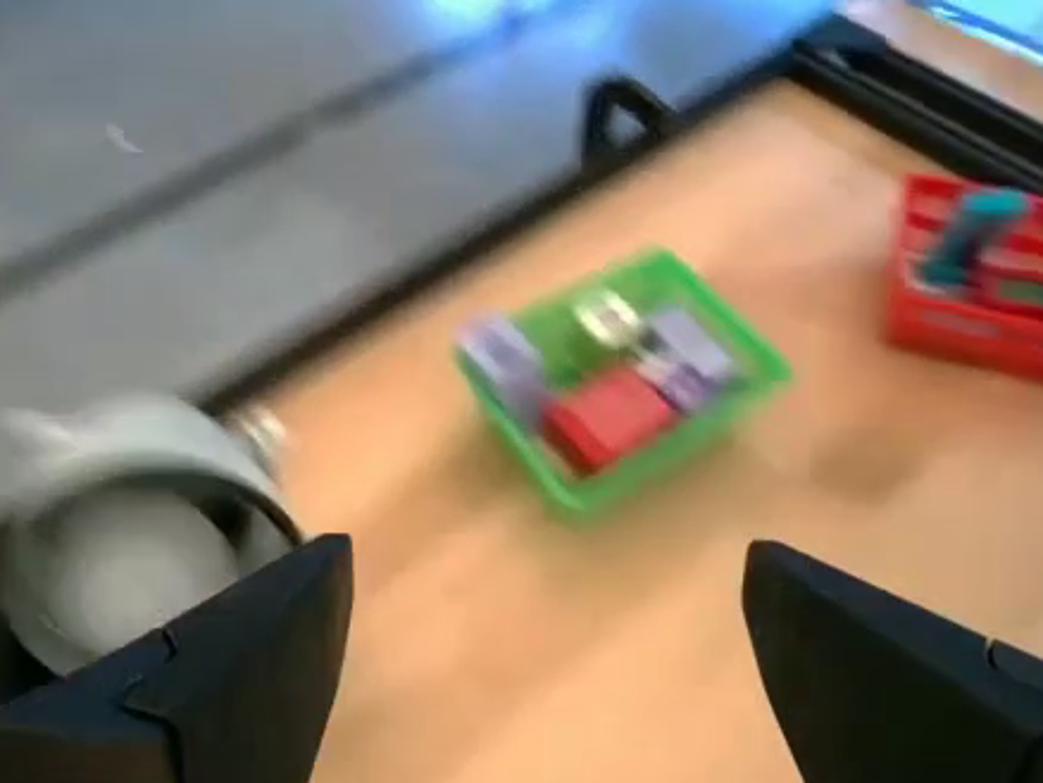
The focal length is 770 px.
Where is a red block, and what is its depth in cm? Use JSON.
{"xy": [606, 417], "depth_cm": 39.8}
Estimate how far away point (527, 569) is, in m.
0.414
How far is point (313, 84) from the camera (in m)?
2.012
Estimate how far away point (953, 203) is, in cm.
49.2
